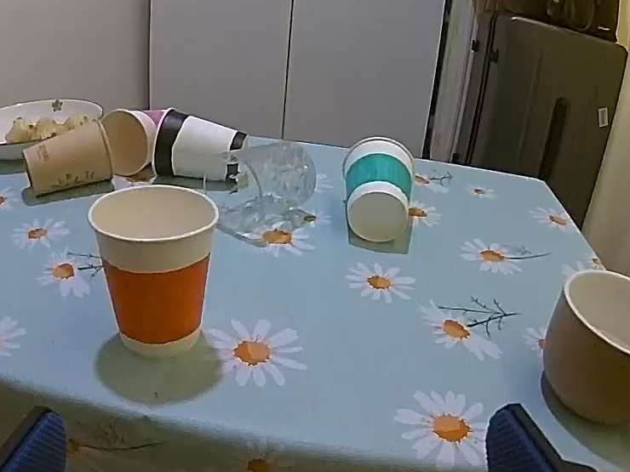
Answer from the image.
### If the photo were cut along a vertical line running between the orange-sleeved paper cup at <134, 247> and the beige mug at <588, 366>, which piece would hold the beige mug, the right or left one?
[A] left [B] right
[B]

### To centre the beige mug, which direction would be counterproductive to pan, right or left?
[A] right [B] left
[B]

### Someone named the side of the orange-sleeved paper cup at <134, 247> that the teal-banded cup at <375, 166> is on and got it right. Which side did they name, right or left?
[A] right [B] left
[A]

### Reading the photo row by row from the top, which of the beige mug or the orange-sleeved paper cup at <134, 247> would you reach first?
[A] the beige mug [B] the orange-sleeved paper cup
[B]

### Trimming the image from the bottom edge upward, which of the orange-sleeved paper cup at <134, 247> or the beige mug stays visible longer?
[A] the beige mug [B] the orange-sleeved paper cup
[B]

